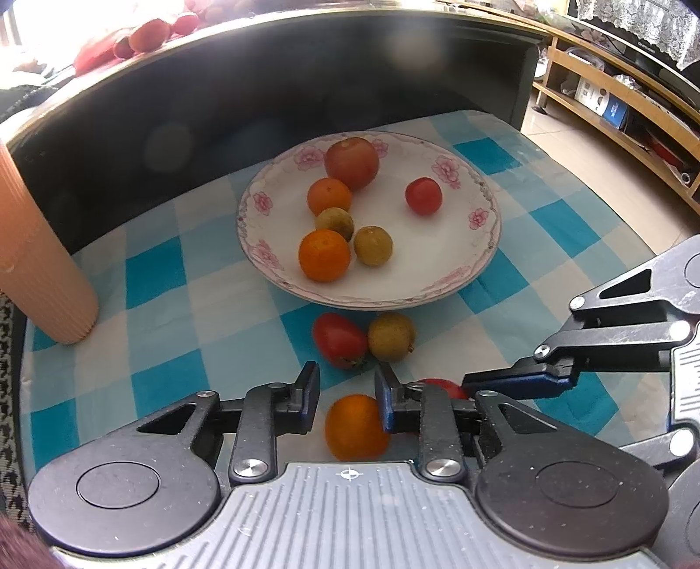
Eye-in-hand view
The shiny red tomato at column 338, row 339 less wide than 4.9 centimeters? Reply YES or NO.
YES.
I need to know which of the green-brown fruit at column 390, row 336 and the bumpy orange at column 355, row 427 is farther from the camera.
The green-brown fruit.
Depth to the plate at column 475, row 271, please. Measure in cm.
17.7 centimeters.
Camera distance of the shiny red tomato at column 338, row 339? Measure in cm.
17.1 centimeters.
